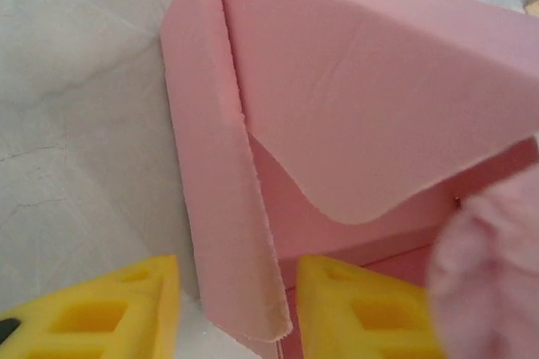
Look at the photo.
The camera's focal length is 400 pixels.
Operator: i need the depth for the paper box at (343, 104)
No need to be exact.
Robot: Approx. 3 inches.
Operator: Relative to the gripper, is the paper box at (343, 104) on the left? Write 1 for yes and 0 for no.
Robot: 0
